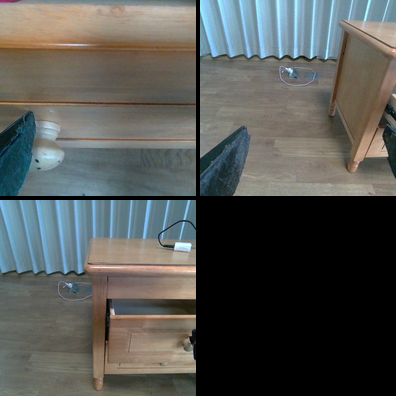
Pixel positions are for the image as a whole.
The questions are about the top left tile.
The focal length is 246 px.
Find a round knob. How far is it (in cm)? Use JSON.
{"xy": [45, 146], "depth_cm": 10.2}
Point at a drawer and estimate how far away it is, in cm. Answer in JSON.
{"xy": [110, 65], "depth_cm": 6.7}
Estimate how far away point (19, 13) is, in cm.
6.0
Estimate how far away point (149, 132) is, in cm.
12.4
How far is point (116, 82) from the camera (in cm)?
7.3
